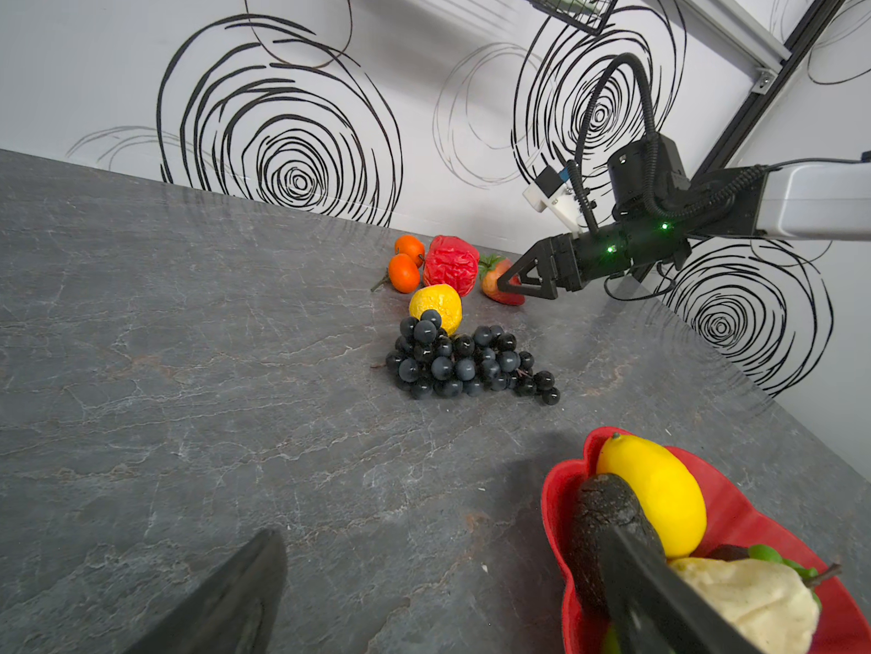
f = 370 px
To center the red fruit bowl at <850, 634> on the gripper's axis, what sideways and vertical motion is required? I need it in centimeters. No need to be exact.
right by 27; down by 20
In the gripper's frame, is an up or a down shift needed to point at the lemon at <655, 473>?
down
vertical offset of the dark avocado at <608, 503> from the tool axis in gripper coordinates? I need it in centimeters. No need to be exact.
down by 10
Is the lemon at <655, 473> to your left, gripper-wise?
Nope
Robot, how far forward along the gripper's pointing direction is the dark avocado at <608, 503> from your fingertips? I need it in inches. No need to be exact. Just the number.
4
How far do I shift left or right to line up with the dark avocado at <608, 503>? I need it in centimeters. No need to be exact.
right by 10
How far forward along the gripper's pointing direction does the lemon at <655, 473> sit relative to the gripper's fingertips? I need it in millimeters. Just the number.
124
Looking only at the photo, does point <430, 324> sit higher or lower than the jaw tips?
Higher
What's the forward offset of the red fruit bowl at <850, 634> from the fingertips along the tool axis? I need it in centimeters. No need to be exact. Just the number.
7
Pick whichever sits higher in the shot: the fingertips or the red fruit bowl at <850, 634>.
The fingertips
